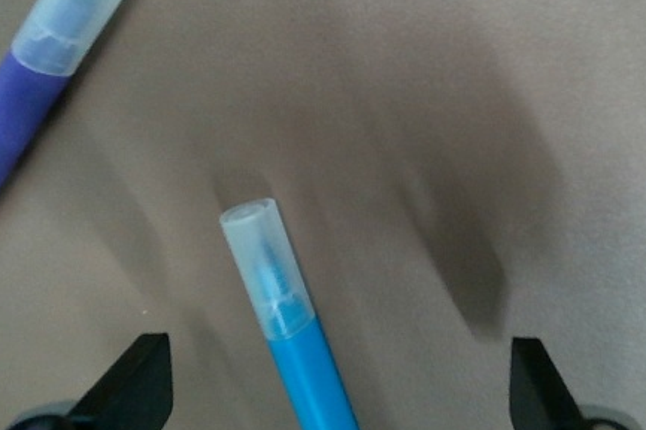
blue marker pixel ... (x=308, y=379)
